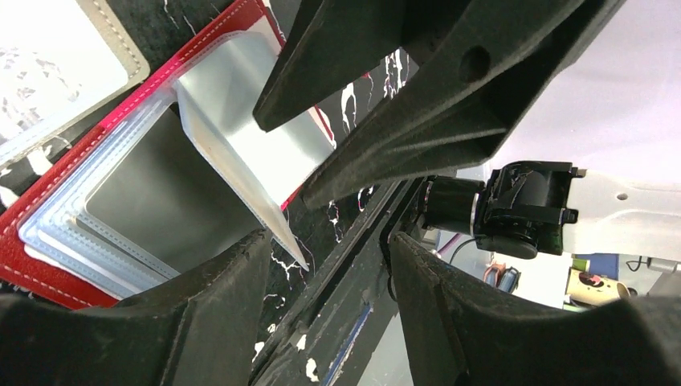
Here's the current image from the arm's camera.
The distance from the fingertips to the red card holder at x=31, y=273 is 108 mm.
